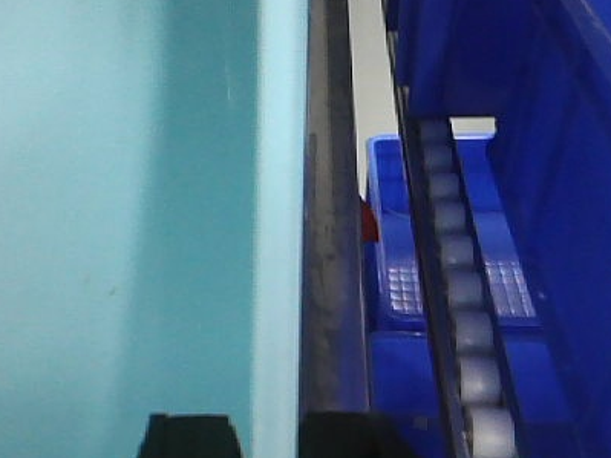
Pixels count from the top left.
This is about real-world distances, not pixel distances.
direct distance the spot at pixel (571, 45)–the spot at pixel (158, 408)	0.328m.
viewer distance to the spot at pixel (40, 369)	0.198m.
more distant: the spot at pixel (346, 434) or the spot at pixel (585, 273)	The spot at pixel (585, 273).
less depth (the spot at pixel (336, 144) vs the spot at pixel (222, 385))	The spot at pixel (222, 385).
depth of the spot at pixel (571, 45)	0.427m.
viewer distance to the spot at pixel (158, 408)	0.200m.
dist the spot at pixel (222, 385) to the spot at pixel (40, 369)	0.050m.
